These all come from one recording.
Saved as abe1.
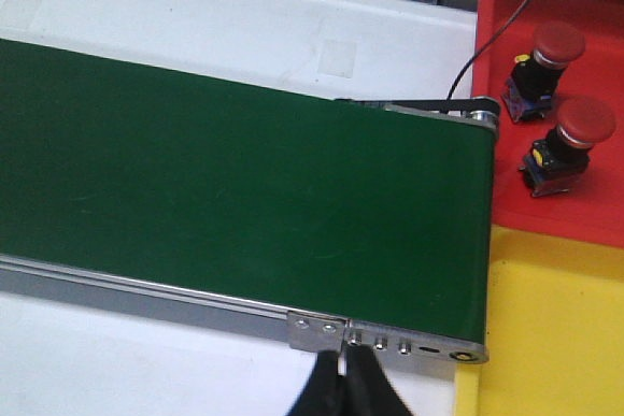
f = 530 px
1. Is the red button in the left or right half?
Right
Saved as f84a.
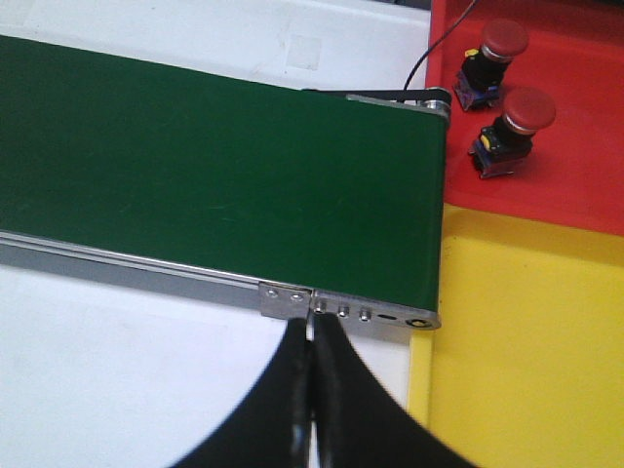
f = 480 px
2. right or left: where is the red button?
Right
